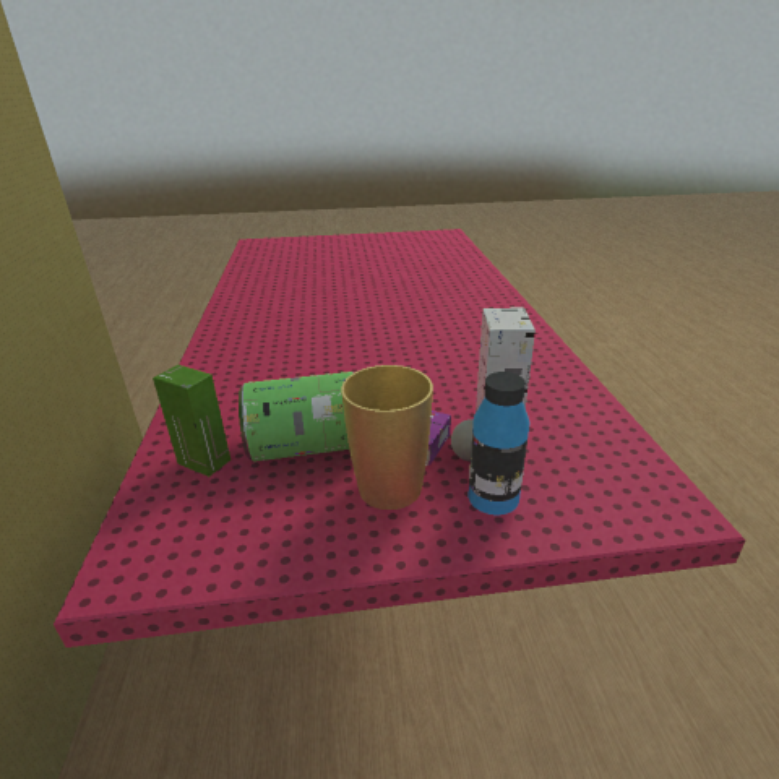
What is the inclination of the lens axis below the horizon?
31 degrees.
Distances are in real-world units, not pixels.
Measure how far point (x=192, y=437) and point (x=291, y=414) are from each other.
9cm.
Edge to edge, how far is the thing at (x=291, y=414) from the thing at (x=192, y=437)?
2cm.
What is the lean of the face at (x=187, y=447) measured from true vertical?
0 degrees.
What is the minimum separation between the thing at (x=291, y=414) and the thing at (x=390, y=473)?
1cm.
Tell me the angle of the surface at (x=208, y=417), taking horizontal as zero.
90 degrees.
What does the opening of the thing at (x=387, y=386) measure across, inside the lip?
7cm.
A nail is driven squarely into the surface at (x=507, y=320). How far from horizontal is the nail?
90 degrees.
